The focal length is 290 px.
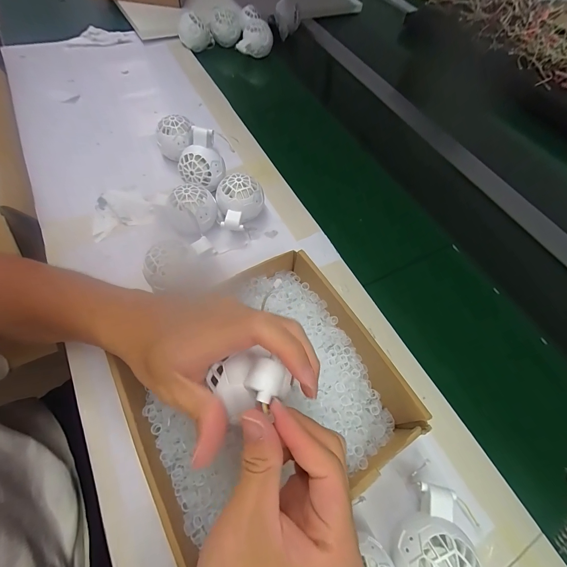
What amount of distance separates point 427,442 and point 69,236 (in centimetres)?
48.5

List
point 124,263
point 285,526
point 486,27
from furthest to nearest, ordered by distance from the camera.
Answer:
point 486,27 → point 124,263 → point 285,526

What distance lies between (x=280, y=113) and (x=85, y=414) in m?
0.932

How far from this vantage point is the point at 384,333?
1.135 ft

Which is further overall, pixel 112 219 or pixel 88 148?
pixel 88 148

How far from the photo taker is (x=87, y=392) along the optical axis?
0.968ft

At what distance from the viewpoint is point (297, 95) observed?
891 mm

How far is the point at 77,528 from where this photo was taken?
1.097 ft

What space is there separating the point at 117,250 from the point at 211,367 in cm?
27.2

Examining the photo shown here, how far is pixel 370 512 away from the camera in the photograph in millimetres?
260

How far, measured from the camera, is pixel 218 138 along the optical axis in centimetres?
46.3

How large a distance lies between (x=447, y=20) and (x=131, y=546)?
1138 mm

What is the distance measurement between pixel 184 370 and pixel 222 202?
255mm

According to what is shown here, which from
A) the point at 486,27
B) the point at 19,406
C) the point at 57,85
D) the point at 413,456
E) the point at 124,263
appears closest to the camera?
the point at 413,456

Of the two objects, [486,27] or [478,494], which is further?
[486,27]

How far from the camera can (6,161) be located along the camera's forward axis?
1.702 ft

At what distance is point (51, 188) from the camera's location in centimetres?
64.1

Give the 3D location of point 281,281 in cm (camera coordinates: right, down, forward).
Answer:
(-0.2, -0.2, 31.9)

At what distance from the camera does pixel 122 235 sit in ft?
1.274

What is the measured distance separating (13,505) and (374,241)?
769mm

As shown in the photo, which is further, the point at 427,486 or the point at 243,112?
the point at 243,112

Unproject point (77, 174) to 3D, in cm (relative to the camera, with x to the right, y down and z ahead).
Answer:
(-44.2, -23.3, 62.7)

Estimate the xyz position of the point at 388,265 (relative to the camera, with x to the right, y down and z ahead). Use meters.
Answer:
(0.282, -0.048, 0.786)
